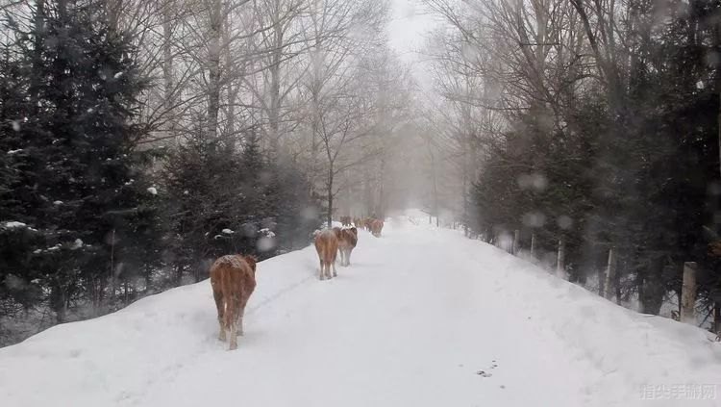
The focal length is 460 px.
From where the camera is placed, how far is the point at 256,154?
54.7 ft

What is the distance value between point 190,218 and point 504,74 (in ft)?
32.7

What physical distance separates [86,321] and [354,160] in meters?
32.6

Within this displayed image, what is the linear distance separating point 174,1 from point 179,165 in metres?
4.50

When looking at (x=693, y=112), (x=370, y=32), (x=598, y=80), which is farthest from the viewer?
(x=370, y=32)

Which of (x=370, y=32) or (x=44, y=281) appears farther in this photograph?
(x=370, y=32)

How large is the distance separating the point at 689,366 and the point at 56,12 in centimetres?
1126

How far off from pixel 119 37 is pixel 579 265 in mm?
12377

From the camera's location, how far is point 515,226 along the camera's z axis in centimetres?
1809

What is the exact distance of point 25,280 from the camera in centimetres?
707

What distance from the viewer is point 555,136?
11.6 m

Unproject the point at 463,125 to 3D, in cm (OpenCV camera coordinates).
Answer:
(728, -548, 3212)

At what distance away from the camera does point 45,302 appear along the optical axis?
26.8 ft

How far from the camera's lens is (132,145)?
377 inches

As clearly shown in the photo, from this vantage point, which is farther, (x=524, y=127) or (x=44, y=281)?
(x=524, y=127)

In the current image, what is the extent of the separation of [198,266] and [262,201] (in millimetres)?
2904

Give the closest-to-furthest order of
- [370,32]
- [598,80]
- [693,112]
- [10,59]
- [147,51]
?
[693,112] < [10,59] < [598,80] < [147,51] < [370,32]

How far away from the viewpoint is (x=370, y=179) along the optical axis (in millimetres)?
41688

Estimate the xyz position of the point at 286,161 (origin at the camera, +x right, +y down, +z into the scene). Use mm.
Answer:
(-3388, -1948, 21016)

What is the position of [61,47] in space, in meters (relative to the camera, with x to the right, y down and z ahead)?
(-5.57, -2.90, 8.48)

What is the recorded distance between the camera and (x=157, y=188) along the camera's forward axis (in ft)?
32.9

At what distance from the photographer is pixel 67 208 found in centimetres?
809

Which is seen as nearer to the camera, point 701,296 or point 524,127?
point 701,296
